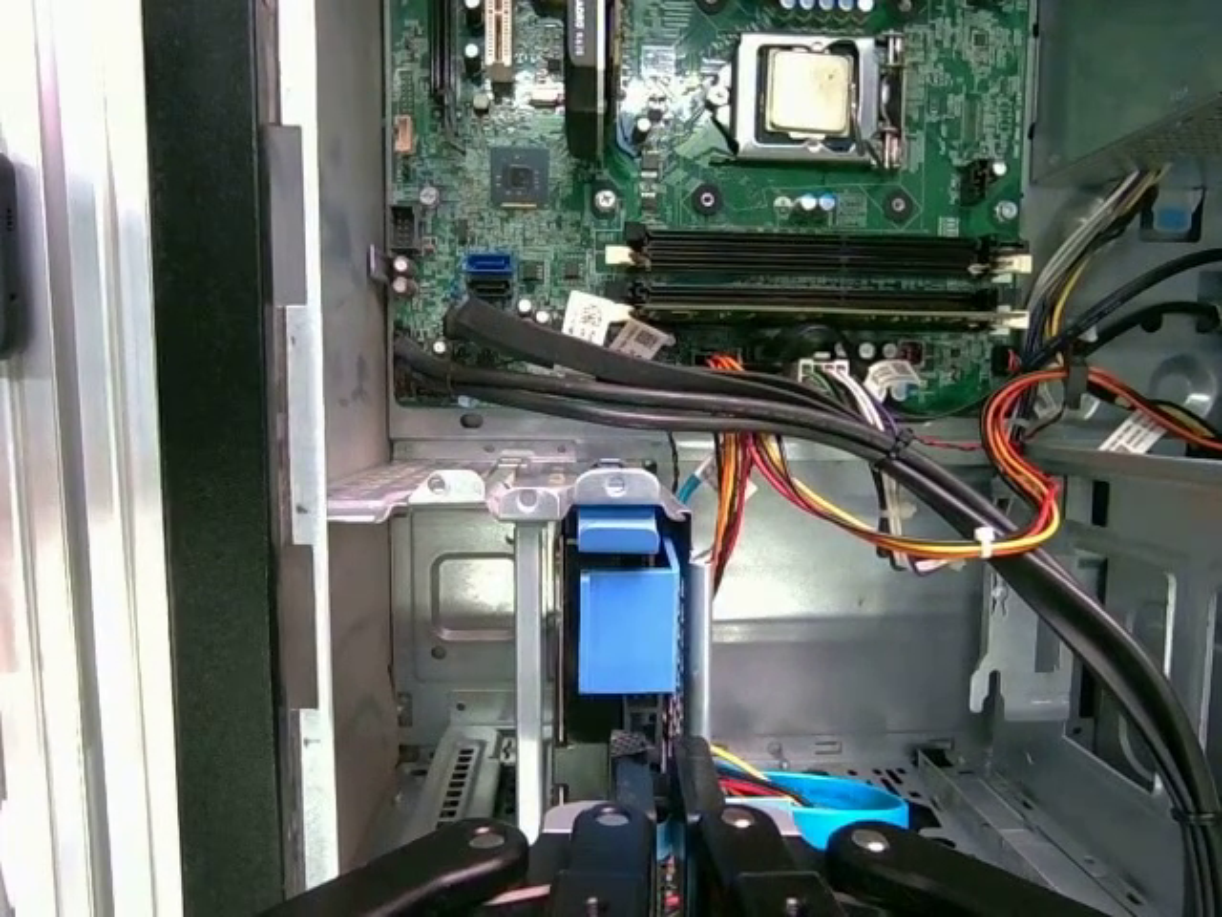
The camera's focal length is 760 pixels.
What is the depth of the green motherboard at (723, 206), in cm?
29.0
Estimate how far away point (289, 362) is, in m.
0.14
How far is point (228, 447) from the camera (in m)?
0.13
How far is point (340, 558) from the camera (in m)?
0.24
